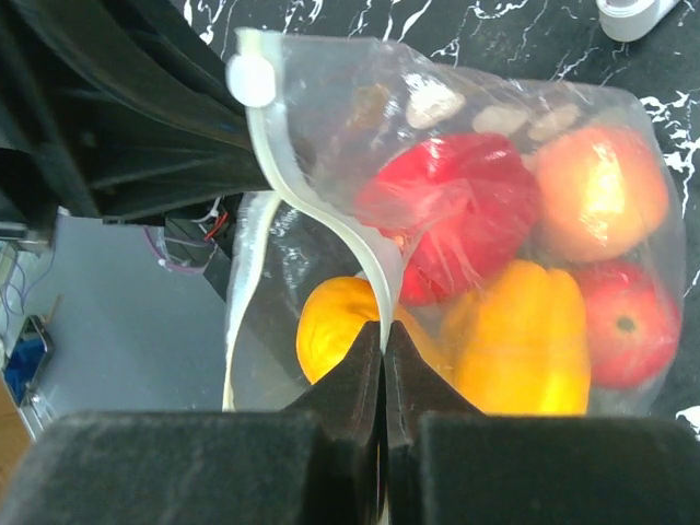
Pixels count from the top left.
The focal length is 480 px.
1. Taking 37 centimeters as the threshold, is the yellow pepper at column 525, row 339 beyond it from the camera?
no
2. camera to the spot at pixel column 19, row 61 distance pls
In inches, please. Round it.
around 5 inches
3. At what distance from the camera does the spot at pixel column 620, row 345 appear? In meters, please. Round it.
around 0.23 meters
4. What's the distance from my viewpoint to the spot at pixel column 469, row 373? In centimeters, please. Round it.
around 20 centimeters
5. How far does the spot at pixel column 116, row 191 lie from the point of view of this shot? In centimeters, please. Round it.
around 18 centimeters
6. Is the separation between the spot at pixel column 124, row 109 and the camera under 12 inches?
yes
